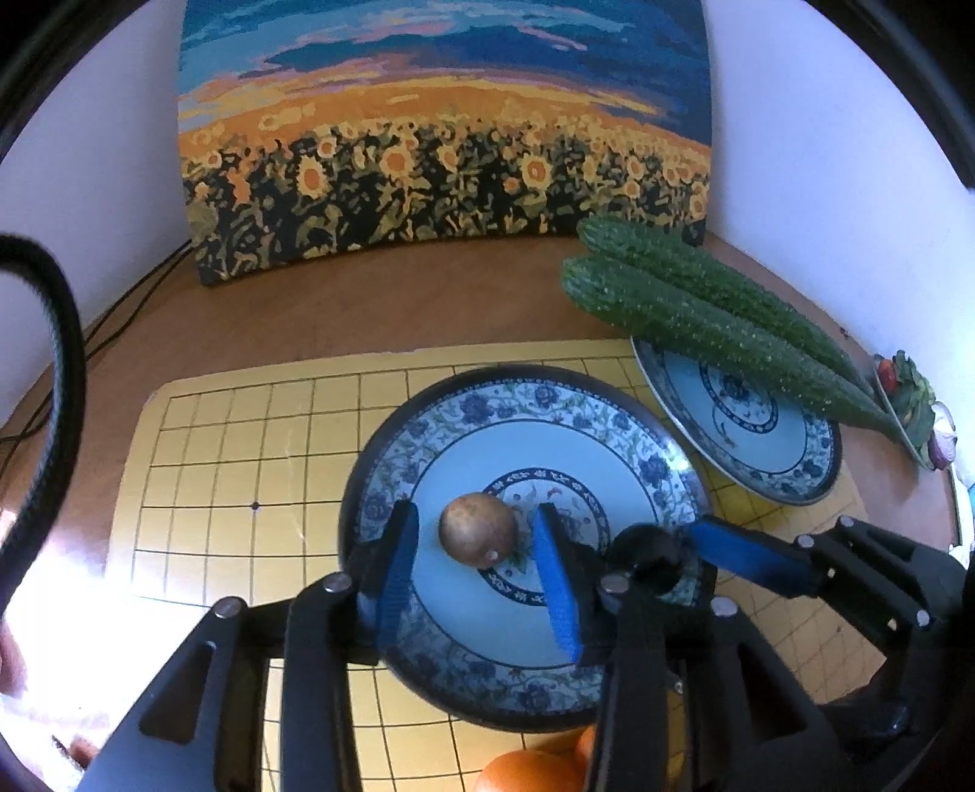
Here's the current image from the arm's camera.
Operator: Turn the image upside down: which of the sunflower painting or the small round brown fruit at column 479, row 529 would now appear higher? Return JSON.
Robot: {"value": "the small round brown fruit"}
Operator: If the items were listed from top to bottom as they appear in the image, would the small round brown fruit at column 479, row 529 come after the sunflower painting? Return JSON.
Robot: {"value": "yes"}
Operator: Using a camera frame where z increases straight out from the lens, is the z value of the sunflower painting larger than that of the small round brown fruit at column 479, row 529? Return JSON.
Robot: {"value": "yes"}
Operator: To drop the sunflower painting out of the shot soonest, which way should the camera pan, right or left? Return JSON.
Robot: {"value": "right"}
